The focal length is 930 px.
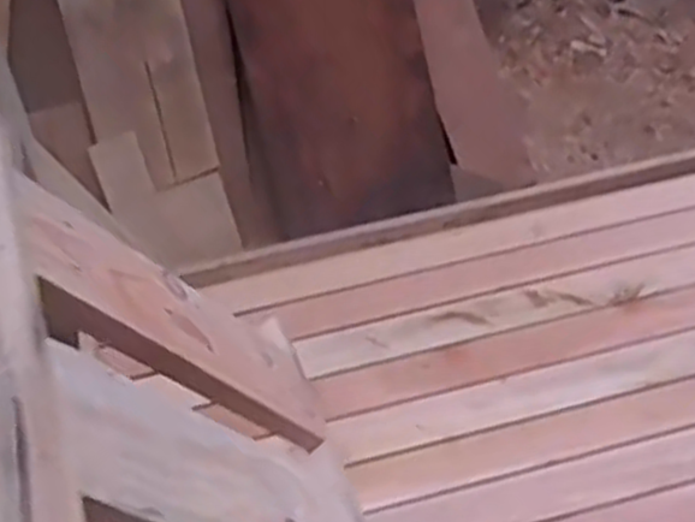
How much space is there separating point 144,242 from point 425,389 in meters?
0.697

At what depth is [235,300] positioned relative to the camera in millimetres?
1396

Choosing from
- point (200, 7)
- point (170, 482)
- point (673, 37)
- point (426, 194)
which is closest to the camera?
point (170, 482)

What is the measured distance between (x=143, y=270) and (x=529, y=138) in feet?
4.853

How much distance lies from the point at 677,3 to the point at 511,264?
4.442ft

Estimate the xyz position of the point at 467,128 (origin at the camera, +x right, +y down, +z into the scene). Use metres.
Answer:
(0.244, -0.272, 1.916)

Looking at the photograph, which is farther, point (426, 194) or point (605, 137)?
point (605, 137)

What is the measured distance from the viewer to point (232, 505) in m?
0.582

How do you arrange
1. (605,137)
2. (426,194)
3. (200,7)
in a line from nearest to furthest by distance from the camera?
(200,7), (426,194), (605,137)

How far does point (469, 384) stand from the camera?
133.7 centimetres

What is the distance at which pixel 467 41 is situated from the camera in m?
1.894

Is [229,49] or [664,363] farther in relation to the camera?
[229,49]

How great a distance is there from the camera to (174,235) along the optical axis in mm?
1785

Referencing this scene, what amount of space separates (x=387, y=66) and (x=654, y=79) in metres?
0.826

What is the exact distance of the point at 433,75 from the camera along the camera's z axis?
1856 mm

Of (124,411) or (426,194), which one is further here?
(426,194)

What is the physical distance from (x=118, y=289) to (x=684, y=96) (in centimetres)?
194.4

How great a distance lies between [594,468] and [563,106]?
1154mm

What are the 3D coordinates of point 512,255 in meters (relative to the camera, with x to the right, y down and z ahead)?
(0.259, -0.008, 1.476)

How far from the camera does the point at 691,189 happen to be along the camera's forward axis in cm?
153.6

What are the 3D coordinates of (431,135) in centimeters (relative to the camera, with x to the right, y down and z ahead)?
(16.7, -25.3, 187.6)

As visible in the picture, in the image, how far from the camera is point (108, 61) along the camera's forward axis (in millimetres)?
1678

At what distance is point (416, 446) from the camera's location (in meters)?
1.260
